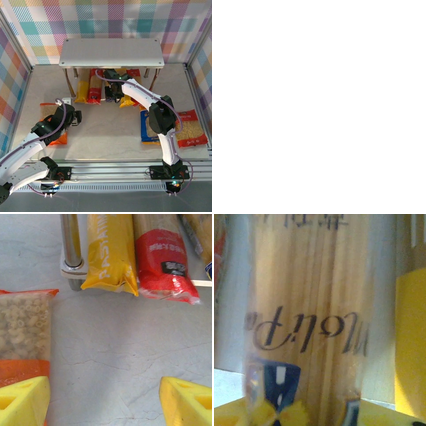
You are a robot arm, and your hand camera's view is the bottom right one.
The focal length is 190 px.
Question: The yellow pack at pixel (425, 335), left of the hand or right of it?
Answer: right

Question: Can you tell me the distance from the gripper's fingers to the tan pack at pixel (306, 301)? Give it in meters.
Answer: 0.053

